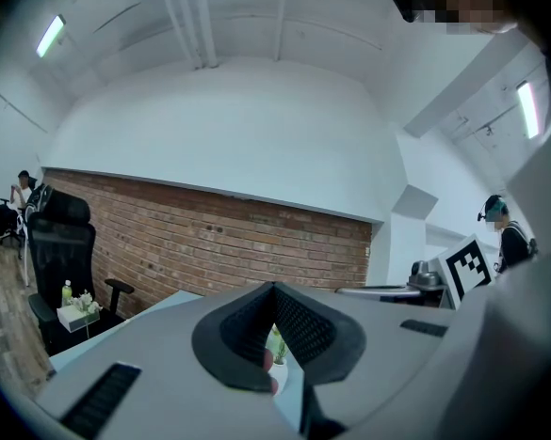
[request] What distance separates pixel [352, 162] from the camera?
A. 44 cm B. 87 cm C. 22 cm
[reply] B. 87 cm
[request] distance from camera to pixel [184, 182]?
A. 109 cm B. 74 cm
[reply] B. 74 cm
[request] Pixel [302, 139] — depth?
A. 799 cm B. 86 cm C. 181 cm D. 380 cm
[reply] B. 86 cm
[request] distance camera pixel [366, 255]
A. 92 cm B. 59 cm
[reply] A. 92 cm
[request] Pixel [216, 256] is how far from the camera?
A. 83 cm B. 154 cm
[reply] A. 83 cm
